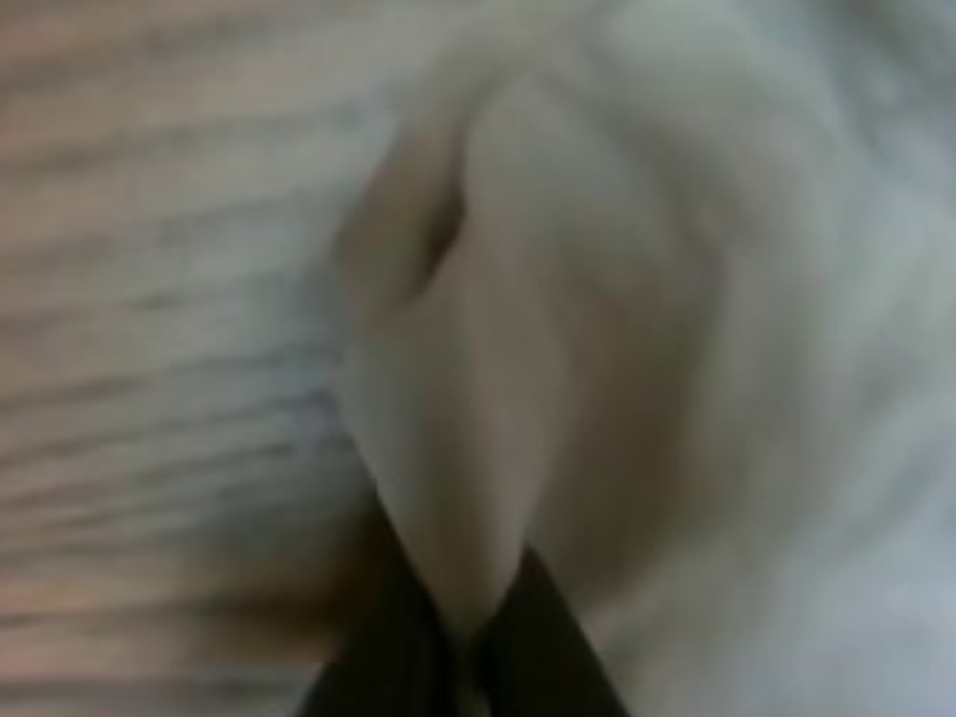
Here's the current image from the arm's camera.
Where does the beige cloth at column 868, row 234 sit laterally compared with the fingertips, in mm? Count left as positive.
-45
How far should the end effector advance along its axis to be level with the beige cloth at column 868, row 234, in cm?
2.4
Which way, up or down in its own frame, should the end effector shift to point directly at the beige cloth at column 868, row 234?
up
